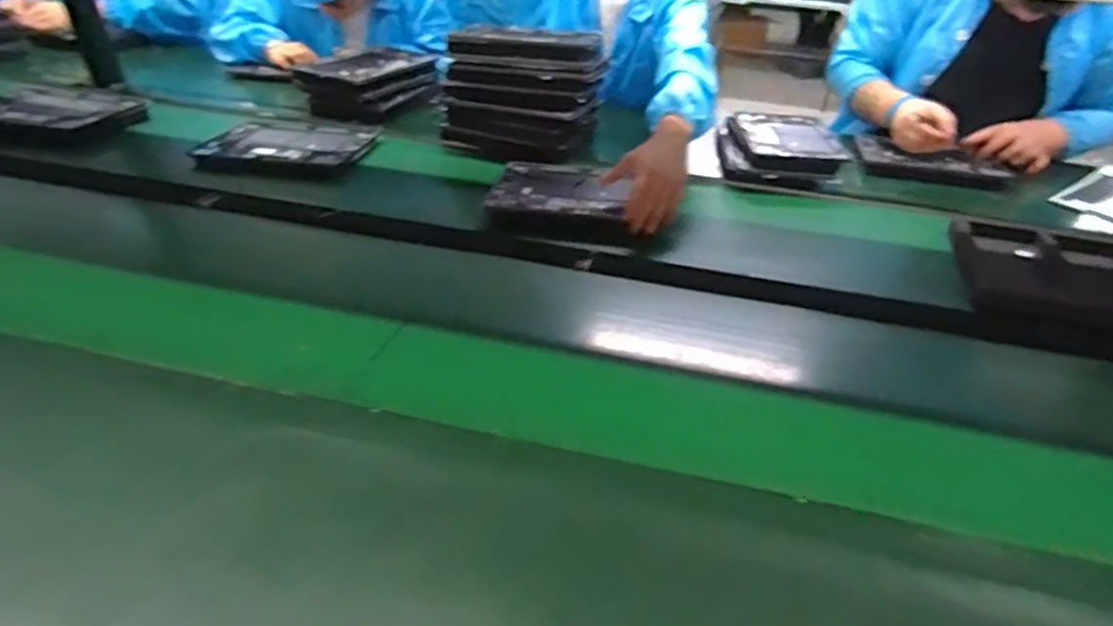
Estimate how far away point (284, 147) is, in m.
1.104
